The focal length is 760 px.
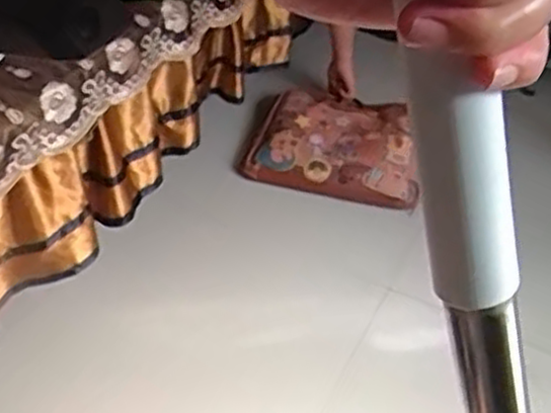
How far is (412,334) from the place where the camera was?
1.407 metres

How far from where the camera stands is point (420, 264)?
1482 millimetres

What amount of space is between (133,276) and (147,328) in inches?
4.49

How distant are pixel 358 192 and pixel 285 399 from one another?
1.591 ft

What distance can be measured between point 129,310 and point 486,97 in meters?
1.341

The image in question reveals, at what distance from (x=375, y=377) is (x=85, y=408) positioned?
51.1 centimetres

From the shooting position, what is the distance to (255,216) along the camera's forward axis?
165.9 cm

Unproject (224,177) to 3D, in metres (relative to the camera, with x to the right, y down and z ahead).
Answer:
(-0.112, -0.065, 1.709)

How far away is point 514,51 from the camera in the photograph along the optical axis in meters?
0.198

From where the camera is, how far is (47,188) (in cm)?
121.8

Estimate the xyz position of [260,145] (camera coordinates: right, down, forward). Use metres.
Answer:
(-0.032, -0.141, 1.755)

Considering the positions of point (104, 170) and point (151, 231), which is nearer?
point (104, 170)

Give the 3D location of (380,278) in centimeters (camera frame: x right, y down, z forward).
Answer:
(20.7, 14.2, 150.1)

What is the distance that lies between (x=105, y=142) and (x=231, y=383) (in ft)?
1.603

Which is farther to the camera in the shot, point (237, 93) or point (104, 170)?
point (237, 93)

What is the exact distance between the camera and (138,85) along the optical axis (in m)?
1.324

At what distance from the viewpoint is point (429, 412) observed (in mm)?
1307

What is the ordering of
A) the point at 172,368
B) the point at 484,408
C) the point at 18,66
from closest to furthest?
the point at 484,408
the point at 18,66
the point at 172,368

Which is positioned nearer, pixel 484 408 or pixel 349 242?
pixel 484 408

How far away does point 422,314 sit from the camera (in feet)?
4.665

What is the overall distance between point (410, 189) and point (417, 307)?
29.8 cm

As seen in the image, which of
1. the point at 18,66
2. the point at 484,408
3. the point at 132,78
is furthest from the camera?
the point at 132,78

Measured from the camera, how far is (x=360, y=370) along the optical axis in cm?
138.3
